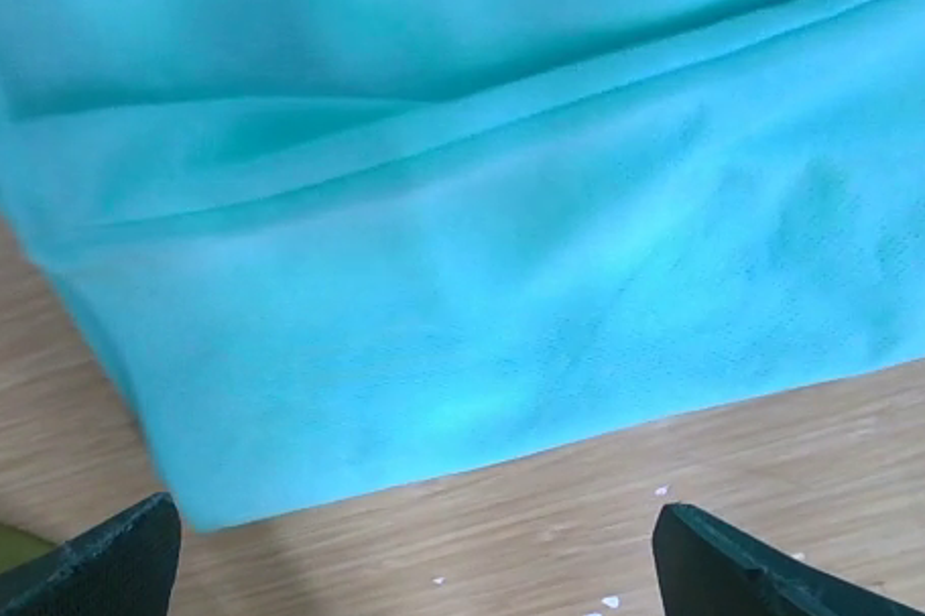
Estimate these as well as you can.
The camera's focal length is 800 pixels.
the mint cloth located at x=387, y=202 depth (from camera) - 0.20 metres
the mint cloth L-R distance from jaws - 0.01 metres left
